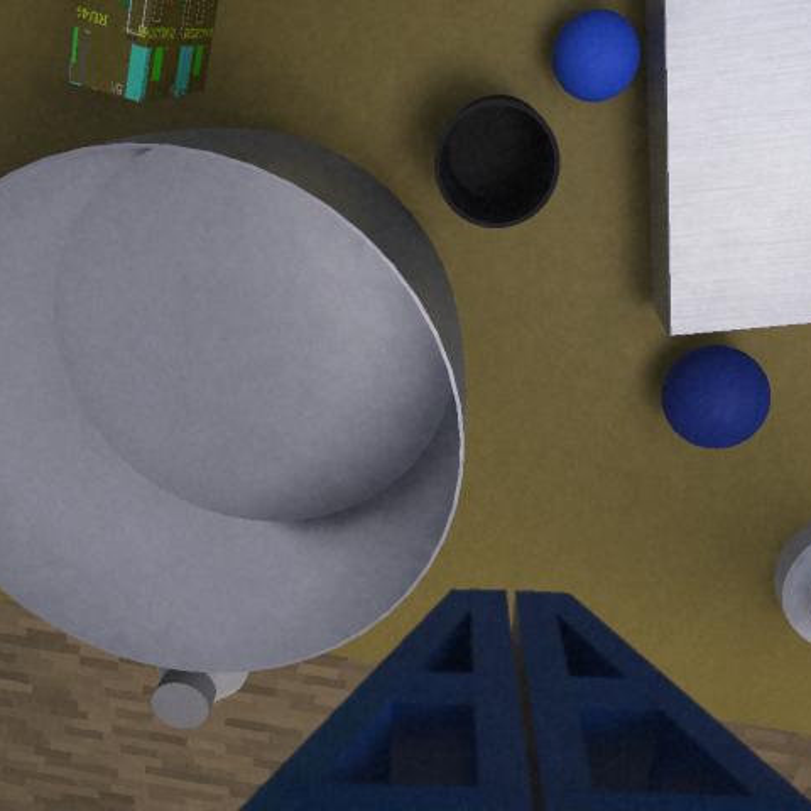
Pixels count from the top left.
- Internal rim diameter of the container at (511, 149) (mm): 51
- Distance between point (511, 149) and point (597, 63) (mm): 63
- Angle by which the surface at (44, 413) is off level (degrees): 85
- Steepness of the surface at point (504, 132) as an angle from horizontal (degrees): 0
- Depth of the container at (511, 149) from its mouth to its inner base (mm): 52
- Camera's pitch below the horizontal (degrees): 66
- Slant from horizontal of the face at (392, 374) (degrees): 0
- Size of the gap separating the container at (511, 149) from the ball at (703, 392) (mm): 114
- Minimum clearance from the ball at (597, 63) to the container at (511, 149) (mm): 15
